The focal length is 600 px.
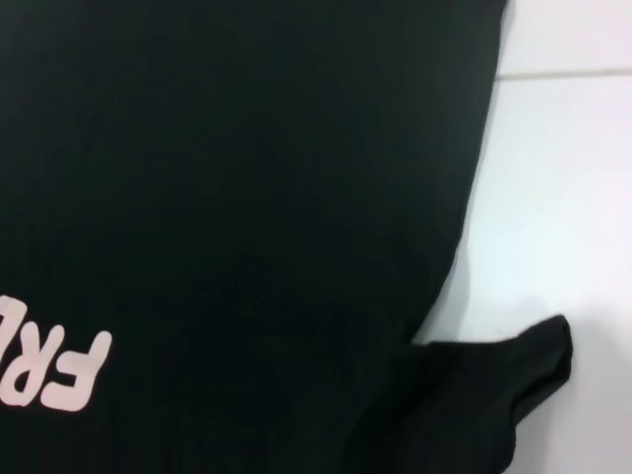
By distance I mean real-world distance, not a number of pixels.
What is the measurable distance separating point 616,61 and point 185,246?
10.16 inches

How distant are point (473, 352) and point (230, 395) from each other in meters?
0.12

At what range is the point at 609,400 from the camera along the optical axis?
243 mm

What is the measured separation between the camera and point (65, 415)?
331 millimetres

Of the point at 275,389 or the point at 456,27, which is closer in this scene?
the point at 275,389

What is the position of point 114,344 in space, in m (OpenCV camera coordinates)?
(-0.119, 0.061, 0.344)

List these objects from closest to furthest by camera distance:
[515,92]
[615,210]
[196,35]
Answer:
[615,210]
[515,92]
[196,35]

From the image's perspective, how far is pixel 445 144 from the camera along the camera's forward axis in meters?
0.33

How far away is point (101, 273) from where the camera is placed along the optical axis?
373 mm

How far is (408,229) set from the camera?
311mm

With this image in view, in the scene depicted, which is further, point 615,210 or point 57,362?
point 57,362

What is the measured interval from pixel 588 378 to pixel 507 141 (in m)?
0.13

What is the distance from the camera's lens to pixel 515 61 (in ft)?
1.10

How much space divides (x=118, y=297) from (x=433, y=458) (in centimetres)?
20.7

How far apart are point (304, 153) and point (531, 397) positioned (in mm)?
189

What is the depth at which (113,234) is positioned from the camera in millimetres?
385

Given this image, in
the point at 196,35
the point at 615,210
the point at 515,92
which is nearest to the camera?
the point at 615,210

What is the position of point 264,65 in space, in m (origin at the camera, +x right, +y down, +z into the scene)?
(-0.039, -0.117, 0.409)

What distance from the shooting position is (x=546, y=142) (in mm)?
307

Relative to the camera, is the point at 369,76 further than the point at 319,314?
Yes

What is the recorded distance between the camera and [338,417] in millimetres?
278

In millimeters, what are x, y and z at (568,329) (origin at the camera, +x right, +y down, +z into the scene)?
(104, 39, 256)

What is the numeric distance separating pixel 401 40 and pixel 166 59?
182 mm
